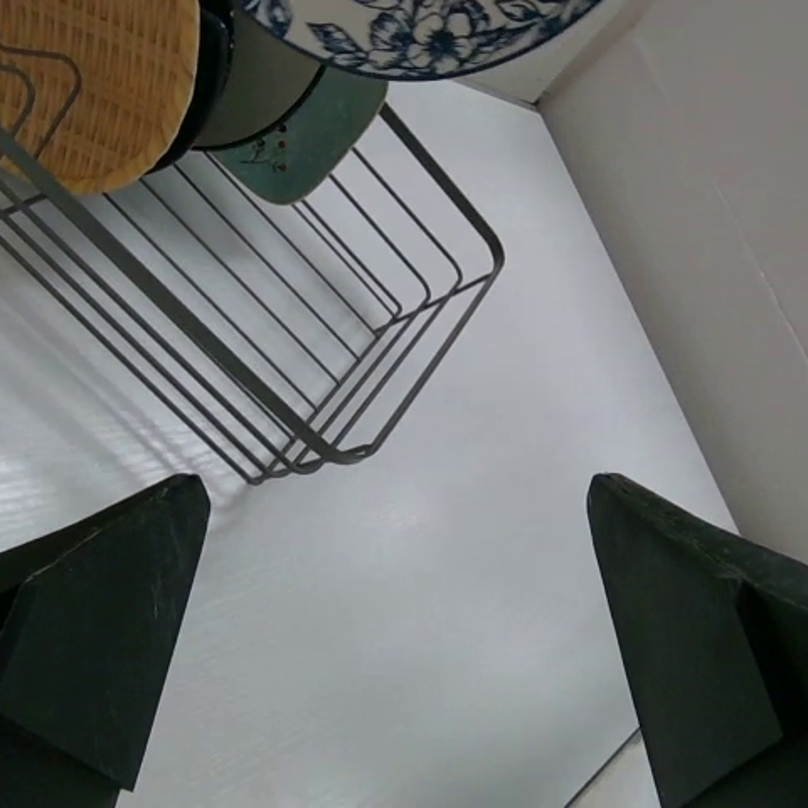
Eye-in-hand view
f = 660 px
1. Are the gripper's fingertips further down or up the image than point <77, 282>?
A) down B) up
A) down
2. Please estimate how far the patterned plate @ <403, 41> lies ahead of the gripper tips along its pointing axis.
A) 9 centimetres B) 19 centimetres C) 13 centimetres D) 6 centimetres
B) 19 centimetres
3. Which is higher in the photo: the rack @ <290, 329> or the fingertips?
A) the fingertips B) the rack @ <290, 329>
B) the rack @ <290, 329>
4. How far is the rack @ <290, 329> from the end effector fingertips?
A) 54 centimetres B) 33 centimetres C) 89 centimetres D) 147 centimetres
B) 33 centimetres
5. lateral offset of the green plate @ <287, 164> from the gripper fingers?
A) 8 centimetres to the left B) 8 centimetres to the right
A) 8 centimetres to the left
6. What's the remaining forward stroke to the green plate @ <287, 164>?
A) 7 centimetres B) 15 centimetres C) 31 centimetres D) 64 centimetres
C) 31 centimetres
